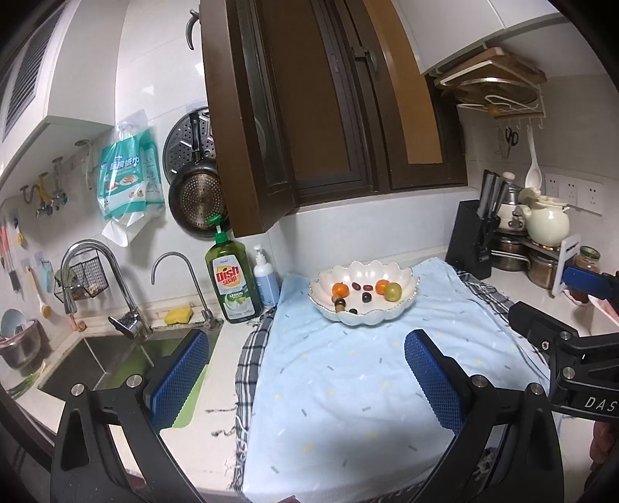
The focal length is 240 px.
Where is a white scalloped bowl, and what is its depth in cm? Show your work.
Position in the image: (390, 273)
Edges: (308, 295), (416, 291)
Span in the image = sqrt((416 - 308)**2 + (295 - 291)**2) = 108 px
True span ~ 27.2 cm
Depth = focal length * true span / span in the image = 240 * 27.2 / 108 = 60.4 cm
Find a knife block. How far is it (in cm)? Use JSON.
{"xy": [469, 245], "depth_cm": 57.5}
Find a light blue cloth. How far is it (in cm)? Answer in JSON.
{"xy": [344, 425], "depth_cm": 29.0}
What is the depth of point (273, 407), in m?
0.35
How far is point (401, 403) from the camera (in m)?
0.31
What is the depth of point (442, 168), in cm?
70.9
